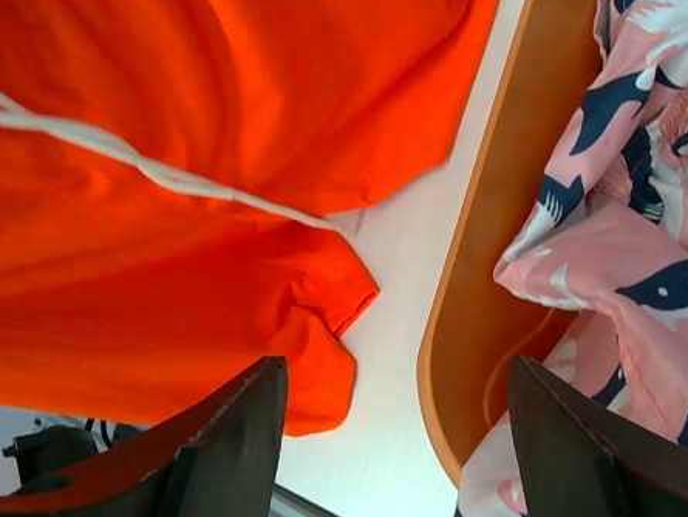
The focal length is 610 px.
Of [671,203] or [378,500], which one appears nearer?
[671,203]

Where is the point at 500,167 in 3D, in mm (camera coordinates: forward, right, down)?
(287, 75, -43)

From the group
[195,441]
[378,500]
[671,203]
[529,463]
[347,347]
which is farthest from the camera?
[347,347]

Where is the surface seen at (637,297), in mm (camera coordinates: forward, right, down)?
(216, 110, 15)

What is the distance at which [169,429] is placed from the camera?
0.099 m

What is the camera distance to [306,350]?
0.511 metres

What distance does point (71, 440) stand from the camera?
57.0 cm

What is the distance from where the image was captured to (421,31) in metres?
0.436

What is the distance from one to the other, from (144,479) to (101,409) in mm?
369

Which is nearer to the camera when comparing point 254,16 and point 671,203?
point 671,203

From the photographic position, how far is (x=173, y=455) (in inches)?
3.44

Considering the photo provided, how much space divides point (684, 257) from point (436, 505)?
0.907ft

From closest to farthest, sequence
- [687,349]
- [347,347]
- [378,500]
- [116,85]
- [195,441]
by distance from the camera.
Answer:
[195,441] → [687,349] → [116,85] → [378,500] → [347,347]

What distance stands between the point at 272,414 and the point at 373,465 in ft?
1.221

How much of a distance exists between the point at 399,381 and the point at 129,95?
0.281 metres

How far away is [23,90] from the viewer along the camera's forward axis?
13.10 inches

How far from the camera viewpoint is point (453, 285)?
278 mm

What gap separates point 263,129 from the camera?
39.7 centimetres

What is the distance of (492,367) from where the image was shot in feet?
0.979

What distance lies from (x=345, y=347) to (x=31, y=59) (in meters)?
0.310

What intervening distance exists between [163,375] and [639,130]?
0.341 m

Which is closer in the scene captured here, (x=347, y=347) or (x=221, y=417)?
(x=221, y=417)

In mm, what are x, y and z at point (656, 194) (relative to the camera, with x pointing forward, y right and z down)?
(295, 159, -33)
